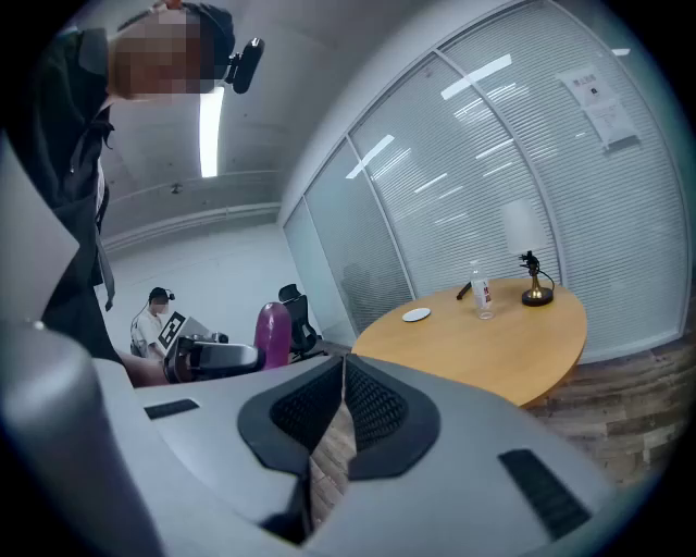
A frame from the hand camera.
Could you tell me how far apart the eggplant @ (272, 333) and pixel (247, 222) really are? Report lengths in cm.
About 362.2 cm, straight-line.

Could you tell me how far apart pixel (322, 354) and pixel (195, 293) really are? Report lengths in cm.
About 245.7 cm, straight-line.

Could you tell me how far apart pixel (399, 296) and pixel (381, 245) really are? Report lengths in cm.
About 52.1 cm, straight-line.

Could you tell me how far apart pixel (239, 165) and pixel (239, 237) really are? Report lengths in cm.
About 139.2 cm, straight-line.

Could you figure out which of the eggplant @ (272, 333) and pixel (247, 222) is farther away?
Looks like pixel (247, 222).

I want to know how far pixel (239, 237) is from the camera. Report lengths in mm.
It's 2865 mm away.

